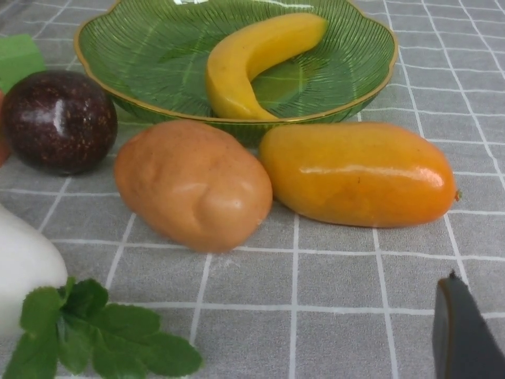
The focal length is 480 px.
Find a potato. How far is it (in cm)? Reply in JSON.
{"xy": [194, 184], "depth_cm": 23.6}
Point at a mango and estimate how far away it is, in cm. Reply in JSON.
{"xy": [356, 174], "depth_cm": 26.5}
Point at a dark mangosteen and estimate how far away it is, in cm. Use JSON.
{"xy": [60, 121], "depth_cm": 27.9}
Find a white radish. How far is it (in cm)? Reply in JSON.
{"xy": [9, 263], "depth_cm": 19.7}
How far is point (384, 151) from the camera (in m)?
0.270
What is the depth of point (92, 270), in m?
0.259
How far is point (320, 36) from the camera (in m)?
0.444
